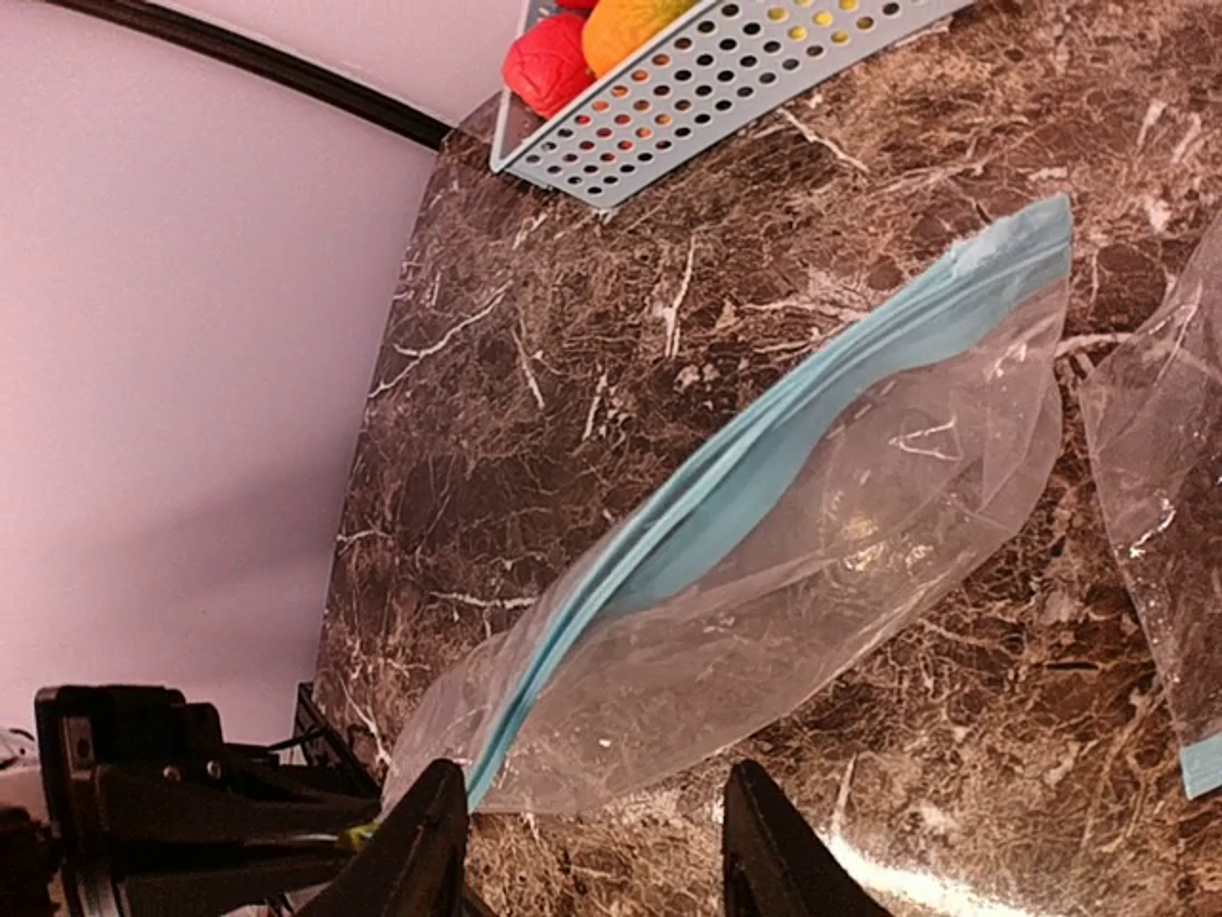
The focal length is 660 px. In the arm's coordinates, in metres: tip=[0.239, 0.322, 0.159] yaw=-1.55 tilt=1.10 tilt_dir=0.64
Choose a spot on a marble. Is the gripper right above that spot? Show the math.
Marble: at (986, 768)
Going straight down, the gripper lands at: (936, 720)
Gap right in the picture ≈ 0.017 m
Gap up in the picture ≈ -0.017 m
Picture right, in the arm's axes = (cos(yaw), sin(yaw)) = (cos(-1.55), sin(-1.55)) = (0.021, -1.000)
Picture up, in the arm's axes = (-sin(yaw), cos(yaw)) = (1.000, 0.021)
Move = gap right * picture right + gap up * picture up = 0.017 * (0.021, -1.000) + (-0.017) * (1.000, 0.021) = (-0.017, -0.017) m
Goal = tip + move = (0.239, 0.322) + (-0.017, -0.017) = (0.222, 0.305) m
Distance to move = sqrt((-0.017)^2 + (-0.017)^2) = 0.024 m
Lined up (within 0.02 m)? 0.024 >= 0.02, so no
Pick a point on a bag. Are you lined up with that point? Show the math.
Bag: at (1152, 400)
Going straight down, the gripper lands at: (936, 720)
Gap right in the picture ≈ 0.092 m
Gap up in the picture ≈ 0.084 m
Picture right, in the arm's axes = (cos(yaw), sin(yaw)) = (cos(-1.55), sin(-1.55)) = (0.021, -1.000)
Picture up, in the arm's axes = (-sin(yaw), cos(yaw)) = (1.000, 0.021)
Move = gap right * picture right + gap up * picture up = 0.092 * (0.021, -1.000) + 0.084 * (1.000, 0.021) = (0.086, -0.090) m
Goal = tip + move = (0.239, 0.322) + (0.086, -0.090) = (0.325, 0.232) m
Distance to move = sqrt(0.086^2 + (-0.090)^2) = 0.124 m
Lined up (within 0.02 m)? 0.124 >= 0.02, so no
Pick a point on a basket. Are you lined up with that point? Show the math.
Basket: at (736, 58)
Going straight down, the gripper lands at: (936, 720)
Gap right in the picture ≈ -0.013 m
Gap up in the picture ≈ 0.293 m
Picture right, in the arm's axes = (cos(yaw), sin(yaw)) = (cos(-1.55), sin(-1.55)) = (0.021, -1.000)
Picture up, in the arm's axes = (-sin(yaw), cos(yaw)) = (1.000, 0.021)
Move = gap right * picture right + gap up * picture up = -0.013 * (0.021, -1.000) + 0.293 * (1.000, 0.021) = (0.293, 0.019) m
Goal = tip + move = (0.239, 0.322) + (0.293, 0.019) = (0.532, 0.341) m
Distance to move = sqrt(0.293^2 + 0.019^2) = 0.294 m
Lined up (within 0.02 m)? 0.294 >= 0.02, so no
